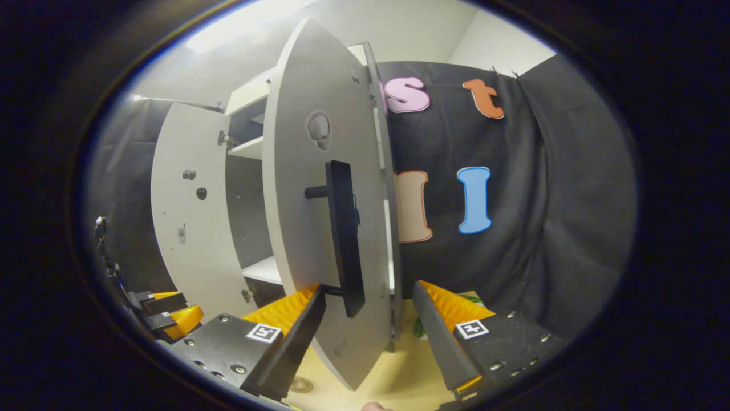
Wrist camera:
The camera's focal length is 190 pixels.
Find the depth of the surface at (248, 162). (in cm) Write numbers in words.

Fifty-six centimetres

i need the depth for the surface at (252, 271)
(in cm) Write numbers in words.

Forty-eight centimetres

I need to know if the surface at (424, 124) is closer than 30 centimetres to the camera. (Y/N)

N

Which is the closer of the two, the surface at (224, 266) or the surface at (474, 169)?

The surface at (224, 266)

Would the surface at (259, 144) be farther from the viewpoint than the surface at (264, 225)? (Y/N)

N

Measure the surface at (252, 271) to the surface at (264, 225), straight line. (in cm) Write numbers in words.

Twenty-three centimetres

